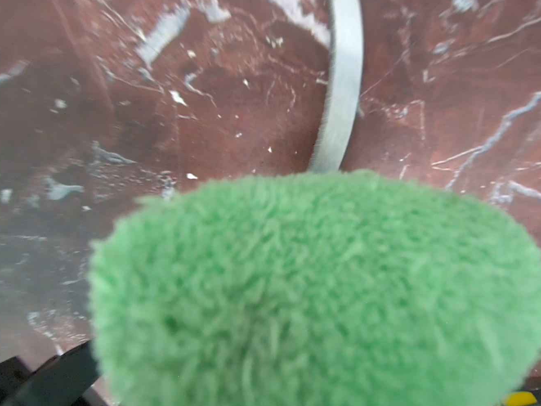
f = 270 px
[request] the depth at the surface at (474, 135)? (in metres) No need to be exact. Tell me briefly.
[reply] 0.12 m from the camera.
[request] What's the front-to-back distance from the surface at (375, 108) to the surface at (43, 76), relative to the camera? (in metres) No need to be exact. Tell me briefly.
[reply] Around 0.03 m, I think.
[request] Which one's further back, the surface at (470, 17) or the surface at (32, 202)? Tell me briefly.
[reply] the surface at (32, 202)
[request] distance camera the surface at (39, 139)
(in metres) No need to be exact. Answer in a sentence.
[reply] It's about 0.18 m away.
[request] How much distance separates the camera from the surface at (522, 97)? (in metres) No need to be exact. Tell me briefly.
[reply] Around 0.11 m.
